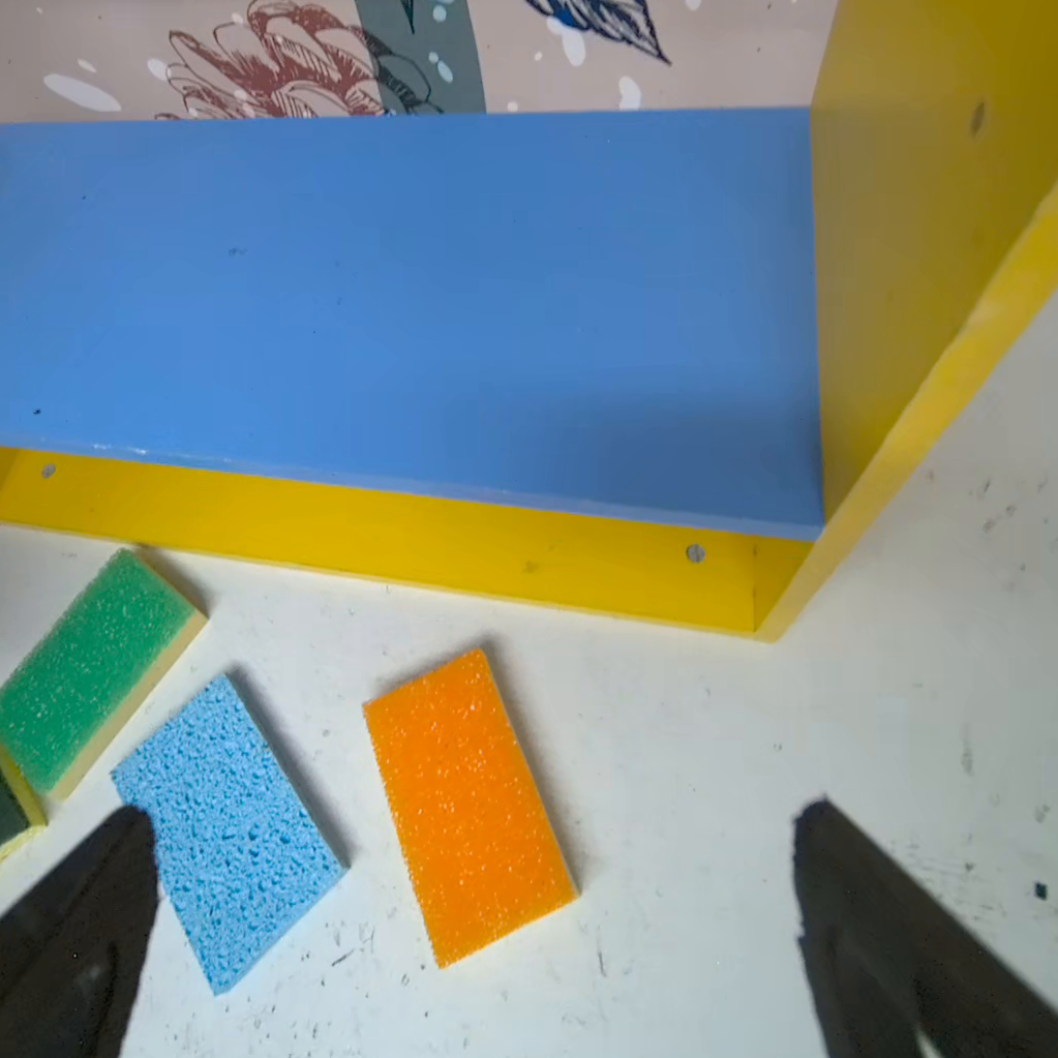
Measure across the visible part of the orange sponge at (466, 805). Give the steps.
Physical size ~ 7.0 cm
Edges: (397, 832), (534, 779)
Size in the image = sqrt((534 - 397)**2 + (832 - 779)**2) = 147 px
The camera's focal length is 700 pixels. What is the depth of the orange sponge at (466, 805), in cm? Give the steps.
Depth = focal length * physical size / size in the image = 700 * 7.0 / 147 = 33.3 cm
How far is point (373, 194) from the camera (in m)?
0.352
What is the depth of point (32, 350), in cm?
34.6
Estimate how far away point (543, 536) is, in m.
0.396
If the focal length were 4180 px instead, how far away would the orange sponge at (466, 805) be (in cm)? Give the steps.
Depth = focal length * physical size / size in the image = 4180 * 7.0 / 147 = 199.0 cm
